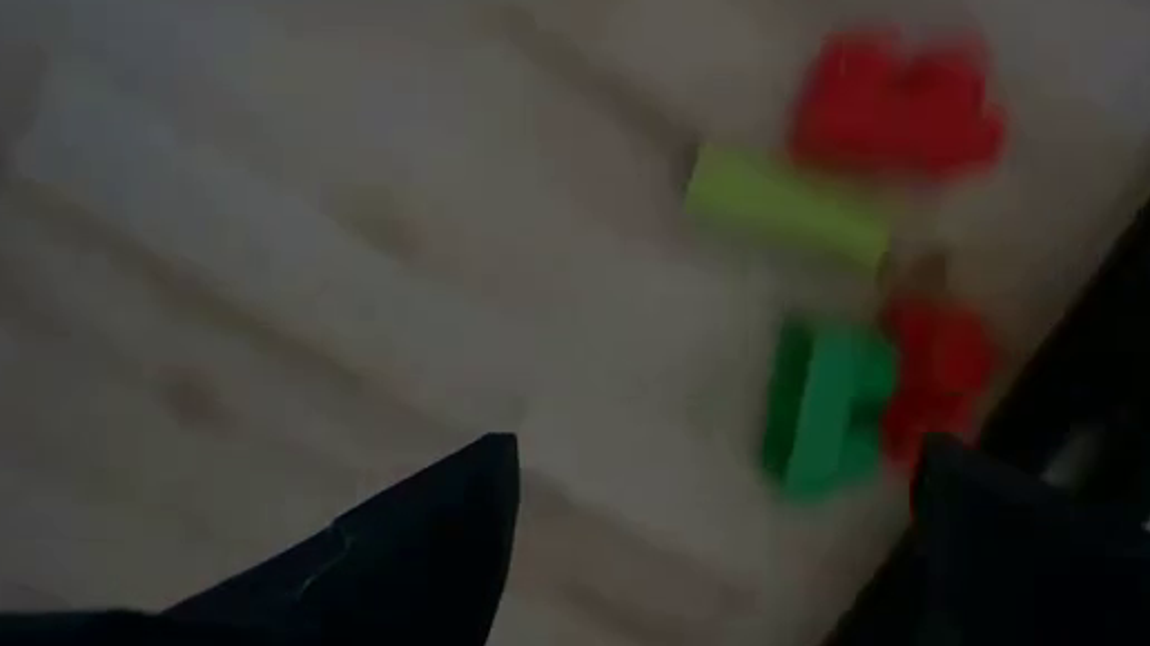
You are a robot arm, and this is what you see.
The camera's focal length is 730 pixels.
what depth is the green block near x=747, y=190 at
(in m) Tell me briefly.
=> The green block near x=747, y=190 is at a depth of 0.25 m.
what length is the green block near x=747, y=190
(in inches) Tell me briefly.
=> The physical length of the green block near x=747, y=190 comes to roughly 3 in.
